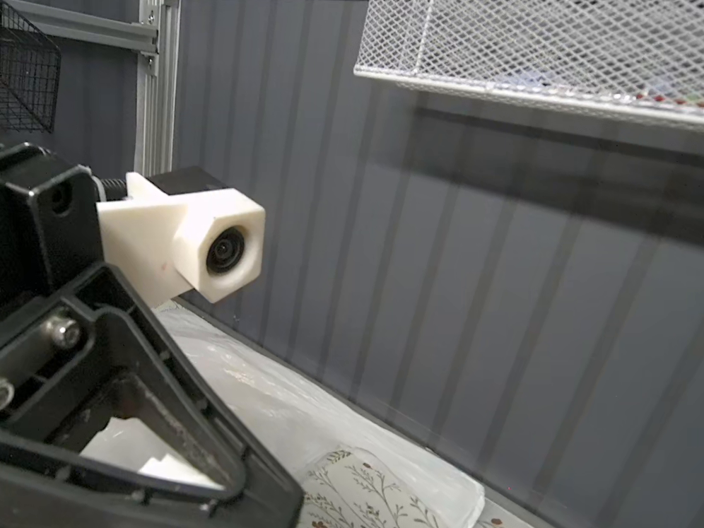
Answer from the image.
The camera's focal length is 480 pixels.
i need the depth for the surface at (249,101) I'd estimate 671 mm.
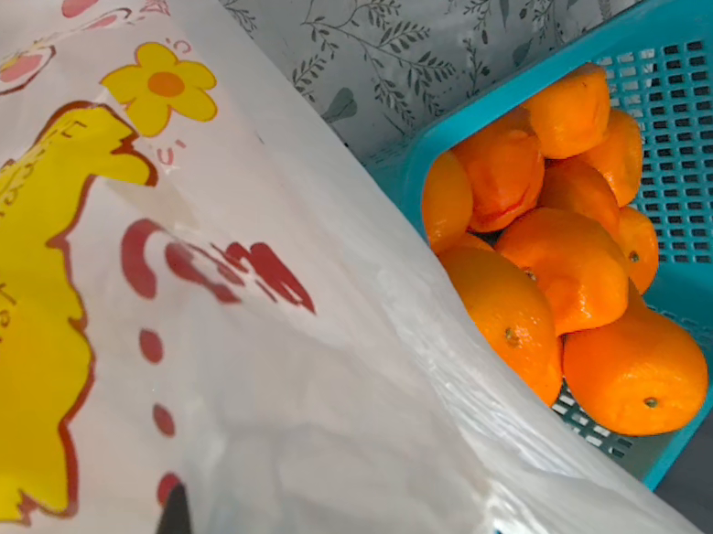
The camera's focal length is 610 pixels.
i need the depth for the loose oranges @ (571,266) I'd estimate 405 mm.
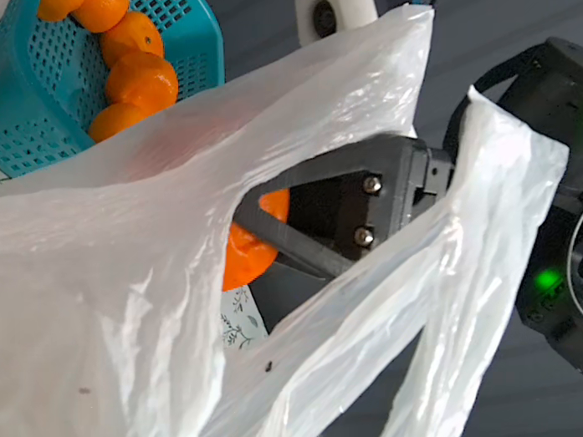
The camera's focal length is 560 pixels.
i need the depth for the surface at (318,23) I'd estimate 289 mm.
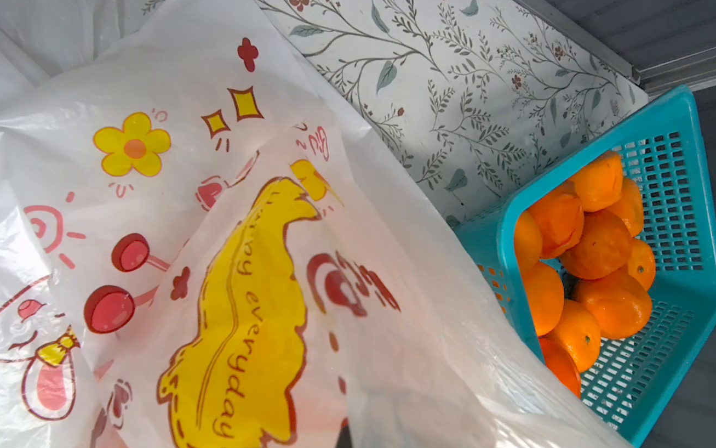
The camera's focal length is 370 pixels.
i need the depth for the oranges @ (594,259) I'd estimate 390 mm.
